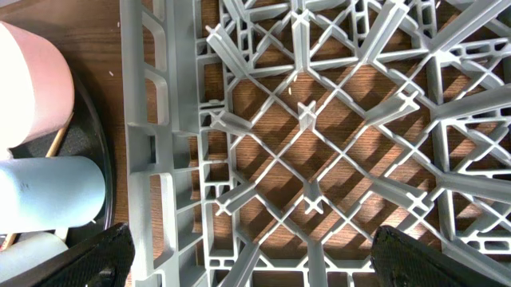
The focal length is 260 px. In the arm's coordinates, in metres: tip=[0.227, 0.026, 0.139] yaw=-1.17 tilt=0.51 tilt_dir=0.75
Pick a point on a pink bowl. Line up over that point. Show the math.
Pink bowl: pixel (33, 80)
Where the gripper would land: (284, 188)
Offset right in the picture ~ -0.206 m
Offset up in the picture ~ 0.095 m
Picture right, in the arm's axes = (cos(yaw), sin(yaw)) = (cos(-1.17), sin(-1.17)) = (0.390, -0.921)
Picture up, in the arm's axes = (-sin(yaw), cos(yaw)) = (0.921, 0.390)
Move = offset right * picture right + offset up * picture up = -0.206 * (0.390, -0.921) + 0.095 * (0.921, 0.390) = (0.007, 0.227) m
New position = tip + move = (0.227, 0.026) + (0.007, 0.227) = (0.234, 0.253) m
Distance to move = sqrt(0.007**2 + 0.227**2) = 0.227 m
Lined up already (within 0.02 m)? 0.227 >= 0.02, so no
